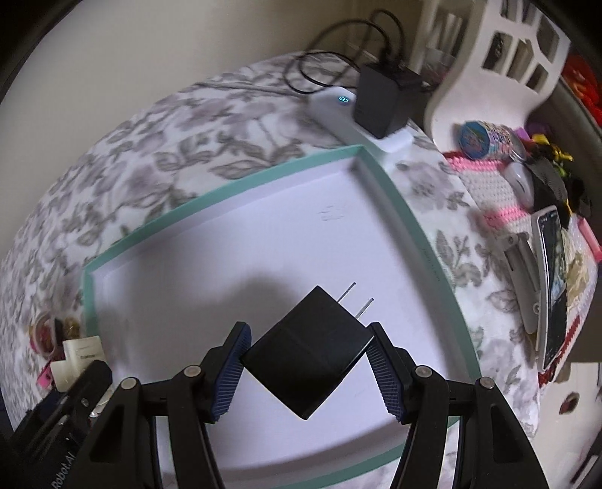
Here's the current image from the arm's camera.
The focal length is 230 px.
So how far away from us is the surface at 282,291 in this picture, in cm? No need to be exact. Around 17 centimetres
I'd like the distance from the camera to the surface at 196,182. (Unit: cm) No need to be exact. Around 20 centimetres
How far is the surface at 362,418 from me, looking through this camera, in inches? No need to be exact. Around 6 inches
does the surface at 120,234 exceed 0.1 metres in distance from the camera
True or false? True
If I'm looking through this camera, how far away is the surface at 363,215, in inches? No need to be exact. Around 7 inches
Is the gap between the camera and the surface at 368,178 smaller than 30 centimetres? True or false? True
